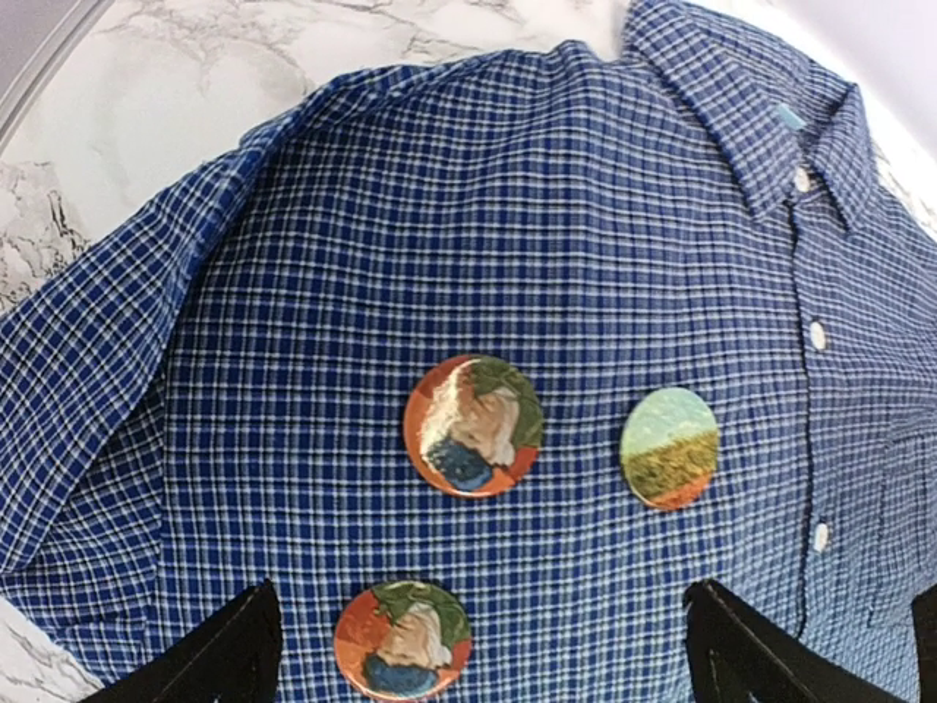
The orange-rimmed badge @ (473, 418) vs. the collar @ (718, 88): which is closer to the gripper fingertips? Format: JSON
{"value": "orange-rimmed badge"}

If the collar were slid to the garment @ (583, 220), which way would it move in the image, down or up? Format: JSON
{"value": "down"}

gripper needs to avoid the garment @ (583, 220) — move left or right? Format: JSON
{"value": "left"}

